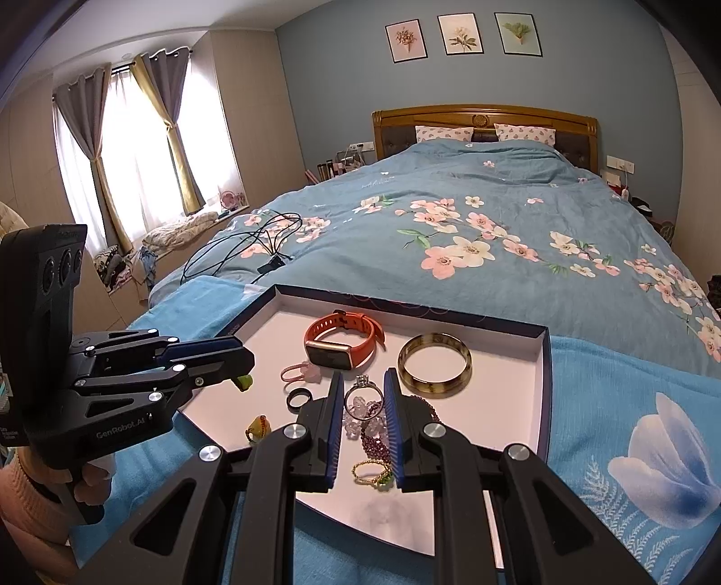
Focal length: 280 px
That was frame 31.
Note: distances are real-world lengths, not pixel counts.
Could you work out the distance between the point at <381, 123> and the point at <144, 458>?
about 8.1 ft

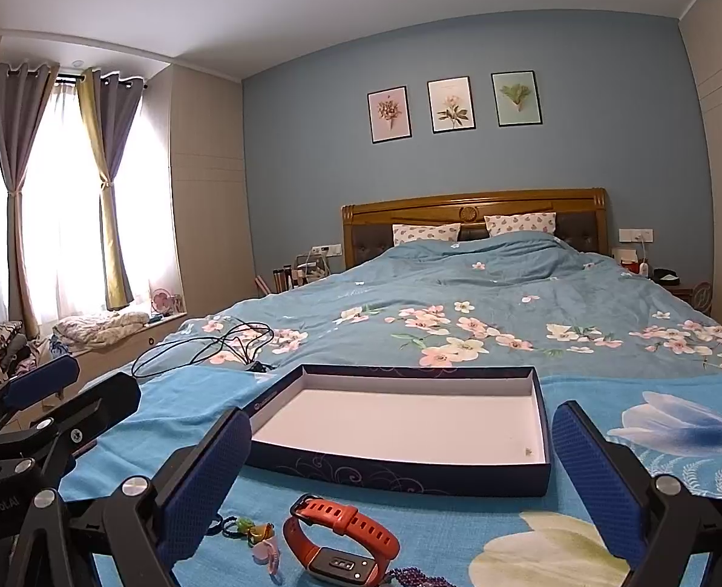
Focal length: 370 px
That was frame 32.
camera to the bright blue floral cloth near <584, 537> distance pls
about 0.6 ft

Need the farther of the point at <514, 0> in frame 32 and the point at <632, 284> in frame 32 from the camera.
the point at <514, 0> in frame 32

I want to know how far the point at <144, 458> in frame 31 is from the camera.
about 0.6 ft

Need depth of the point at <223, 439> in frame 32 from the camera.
about 0.3 ft

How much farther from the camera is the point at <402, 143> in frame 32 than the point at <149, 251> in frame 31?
2.7 ft

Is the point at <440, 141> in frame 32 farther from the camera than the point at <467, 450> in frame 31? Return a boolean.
true

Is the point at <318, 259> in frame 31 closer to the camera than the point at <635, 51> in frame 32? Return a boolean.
true

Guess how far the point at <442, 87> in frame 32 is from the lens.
about 7.3 ft

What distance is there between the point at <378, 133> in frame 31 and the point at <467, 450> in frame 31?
about 8.1 ft

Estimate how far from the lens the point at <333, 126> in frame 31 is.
about 7.2 ft

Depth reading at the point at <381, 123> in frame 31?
about 6.3 ft

